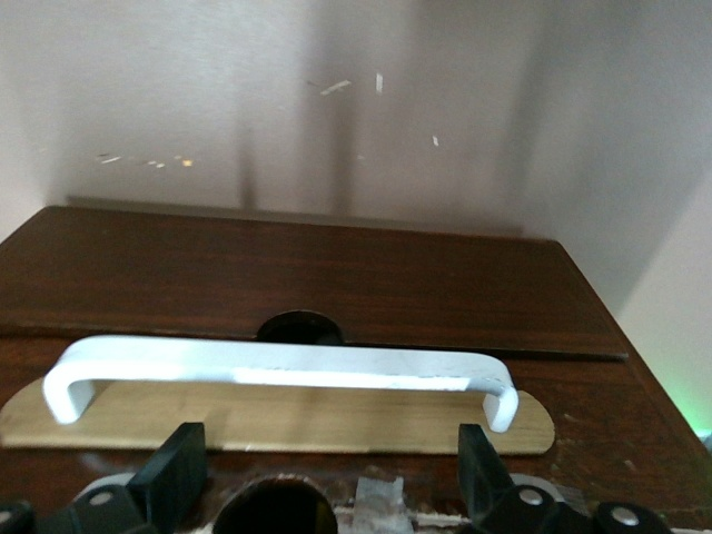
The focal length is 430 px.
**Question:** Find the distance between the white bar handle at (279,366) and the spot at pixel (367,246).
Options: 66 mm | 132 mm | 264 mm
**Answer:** 132 mm

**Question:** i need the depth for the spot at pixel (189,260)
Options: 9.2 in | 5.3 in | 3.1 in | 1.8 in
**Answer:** 9.2 in

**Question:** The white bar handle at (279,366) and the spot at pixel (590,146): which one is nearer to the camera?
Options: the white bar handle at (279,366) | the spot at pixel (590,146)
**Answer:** the white bar handle at (279,366)

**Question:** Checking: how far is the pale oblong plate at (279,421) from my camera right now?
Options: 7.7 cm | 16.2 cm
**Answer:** 16.2 cm

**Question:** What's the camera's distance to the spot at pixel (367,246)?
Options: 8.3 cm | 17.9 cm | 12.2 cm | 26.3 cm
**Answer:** 26.3 cm

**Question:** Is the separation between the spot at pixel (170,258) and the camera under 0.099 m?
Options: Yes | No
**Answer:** No

